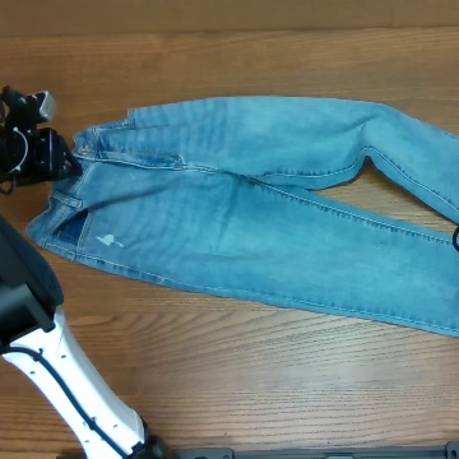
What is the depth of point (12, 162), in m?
0.768
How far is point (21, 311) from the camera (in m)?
0.566
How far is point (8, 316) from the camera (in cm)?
56.3
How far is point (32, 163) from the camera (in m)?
0.796
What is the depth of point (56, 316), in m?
0.602
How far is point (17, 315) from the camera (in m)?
0.566
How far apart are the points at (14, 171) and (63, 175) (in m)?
0.064
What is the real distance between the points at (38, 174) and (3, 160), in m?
0.051
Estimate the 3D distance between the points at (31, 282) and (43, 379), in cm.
11.4
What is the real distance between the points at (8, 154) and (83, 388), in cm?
33.4
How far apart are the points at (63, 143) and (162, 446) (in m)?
0.447
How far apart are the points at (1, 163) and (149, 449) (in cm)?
41.2
